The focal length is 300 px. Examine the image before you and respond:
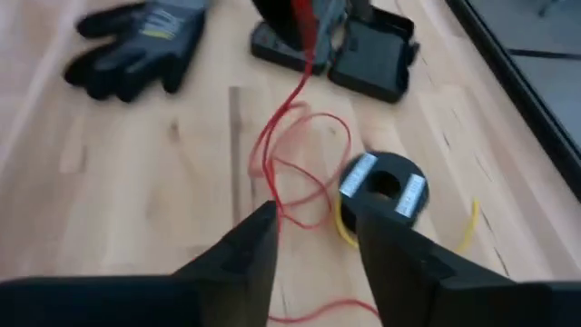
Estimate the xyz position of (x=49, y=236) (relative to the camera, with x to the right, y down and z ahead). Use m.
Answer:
(-0.171, 0.050, 0.206)

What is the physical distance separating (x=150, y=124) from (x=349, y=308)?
0.23 meters

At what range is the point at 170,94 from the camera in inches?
11.24

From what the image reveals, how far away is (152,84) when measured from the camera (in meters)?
0.29

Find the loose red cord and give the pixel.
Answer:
(290, 173)

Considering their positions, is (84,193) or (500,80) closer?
(84,193)

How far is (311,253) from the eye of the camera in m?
0.23

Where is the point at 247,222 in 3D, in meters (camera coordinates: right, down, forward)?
(-0.013, 0.016, 0.086)

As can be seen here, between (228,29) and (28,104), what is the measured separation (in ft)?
0.70

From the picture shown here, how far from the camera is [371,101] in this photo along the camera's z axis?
1.094 feet

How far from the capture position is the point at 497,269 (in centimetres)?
25.2

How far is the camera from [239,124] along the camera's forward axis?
28.4 cm

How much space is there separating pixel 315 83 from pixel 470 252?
0.23 m

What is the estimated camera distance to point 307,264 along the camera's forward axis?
22.7cm

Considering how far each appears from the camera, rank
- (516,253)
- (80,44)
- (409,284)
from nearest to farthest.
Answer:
(409,284), (516,253), (80,44)

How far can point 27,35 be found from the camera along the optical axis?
0.971ft

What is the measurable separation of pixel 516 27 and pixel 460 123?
2439mm

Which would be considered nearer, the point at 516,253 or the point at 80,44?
the point at 516,253
